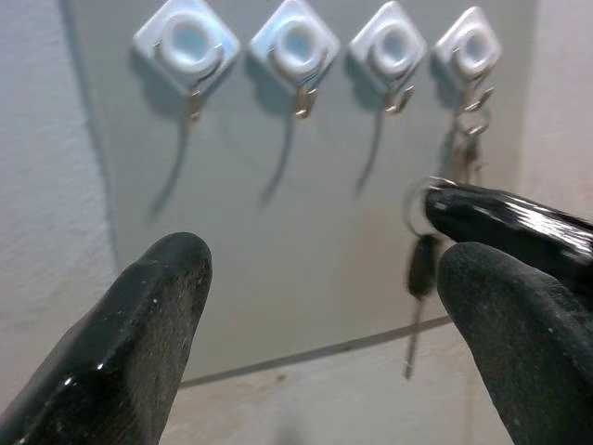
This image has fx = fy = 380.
Input: Judge whether the surface at (x=558, y=389) lies more than 10 cm away from the camera.
Output: no
Input: Camera-to-surface at (x=328, y=383) range? Use a full sentence.
Output: From the viewpoint of this photo, the surface at (x=328, y=383) is 28.3 cm away.
Input: Camera distance of the surface at (x=162, y=353)? Use a full sentence.
Output: The scene depth at the surface at (x=162, y=353) is 7.0 cm.
Input: What is the distance between the surface at (x=203, y=398) and the surface at (x=535, y=163), measured point to point? Use a full sentence.
Output: The vector from the surface at (x=203, y=398) to the surface at (x=535, y=163) has a length of 30.1 cm.
Input: How far back from the lens is the surface at (x=181, y=140)? Use a full sentence.
Output: In camera coordinates, the surface at (x=181, y=140) has a depth of 20.9 cm.
Input: Depth estimate for the surface at (x=61, y=66), please. Use a full sentence.
Output: The distance between the lens and the surface at (x=61, y=66) is 18.6 cm.
Input: Find the depth of the surface at (x=203, y=398). Use a full sentence.
Output: The camera sees the surface at (x=203, y=398) at a depth of 25.2 cm.
Input: Depth to the surface at (x=535, y=163), please. Use a full sentence.
Output: The picture puts the surface at (x=535, y=163) at a depth of 29.6 cm.
